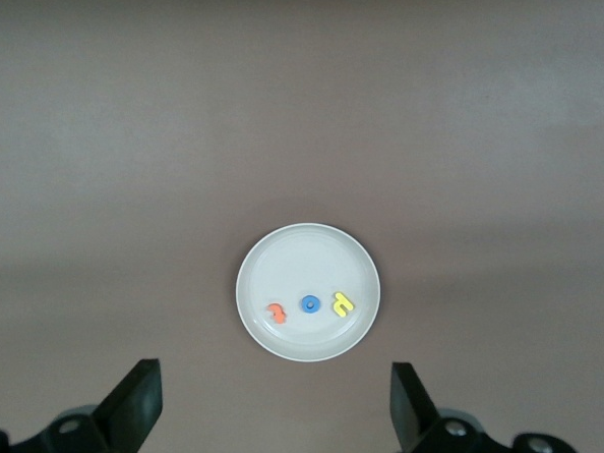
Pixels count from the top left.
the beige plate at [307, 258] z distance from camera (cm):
55
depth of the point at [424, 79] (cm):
52
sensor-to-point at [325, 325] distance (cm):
57
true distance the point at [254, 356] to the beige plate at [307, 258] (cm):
17
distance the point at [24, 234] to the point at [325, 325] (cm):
45
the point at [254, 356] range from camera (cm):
58
